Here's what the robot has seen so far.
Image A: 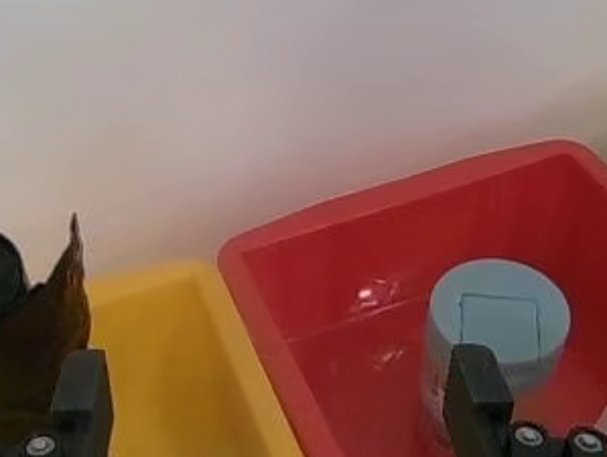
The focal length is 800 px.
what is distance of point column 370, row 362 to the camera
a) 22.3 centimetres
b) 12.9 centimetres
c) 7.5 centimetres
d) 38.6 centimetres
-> d
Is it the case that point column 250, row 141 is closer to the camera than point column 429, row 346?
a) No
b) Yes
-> a
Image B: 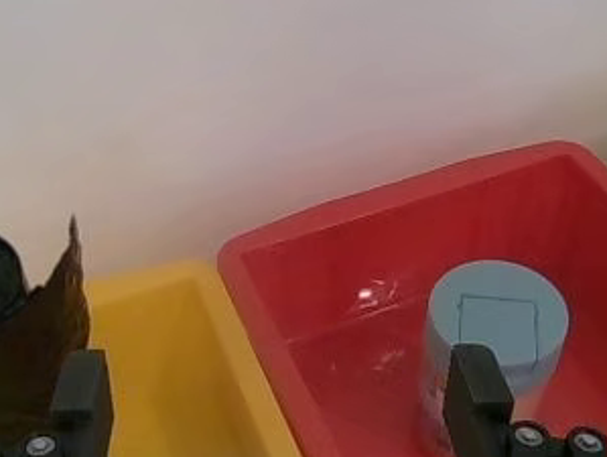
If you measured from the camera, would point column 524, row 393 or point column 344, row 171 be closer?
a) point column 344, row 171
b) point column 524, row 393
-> b
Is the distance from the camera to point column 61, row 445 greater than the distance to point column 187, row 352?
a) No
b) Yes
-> a
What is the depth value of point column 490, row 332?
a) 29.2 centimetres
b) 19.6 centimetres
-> a
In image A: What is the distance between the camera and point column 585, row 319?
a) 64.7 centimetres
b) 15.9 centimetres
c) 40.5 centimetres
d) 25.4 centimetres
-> c
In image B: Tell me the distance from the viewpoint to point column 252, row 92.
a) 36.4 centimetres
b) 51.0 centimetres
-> a
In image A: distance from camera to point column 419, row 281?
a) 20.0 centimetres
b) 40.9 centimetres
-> b
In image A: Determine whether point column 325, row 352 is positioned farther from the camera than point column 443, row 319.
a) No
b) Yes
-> b
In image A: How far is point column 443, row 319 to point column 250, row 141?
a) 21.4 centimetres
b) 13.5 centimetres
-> b
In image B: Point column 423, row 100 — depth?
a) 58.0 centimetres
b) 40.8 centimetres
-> b
